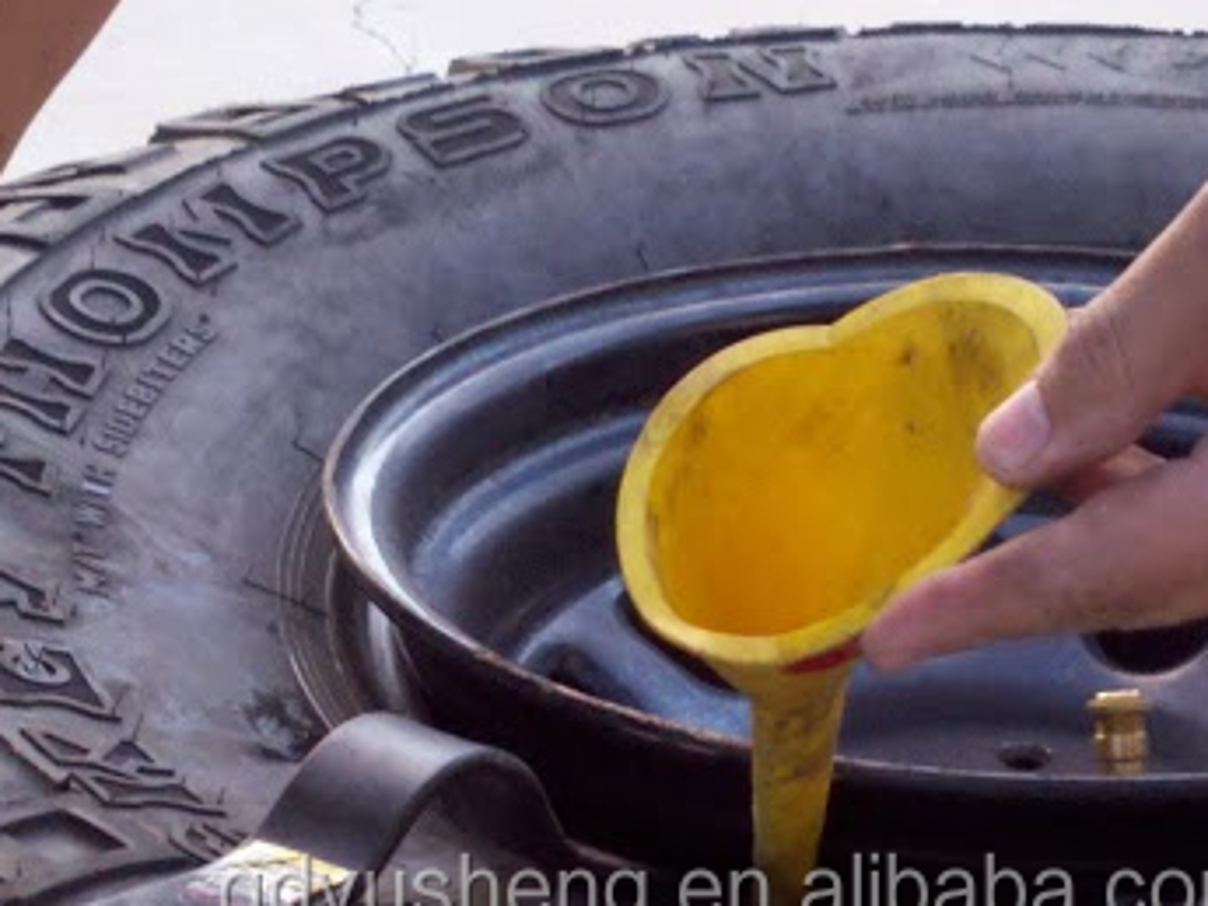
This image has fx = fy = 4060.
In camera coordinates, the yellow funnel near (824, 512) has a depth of 43 in.
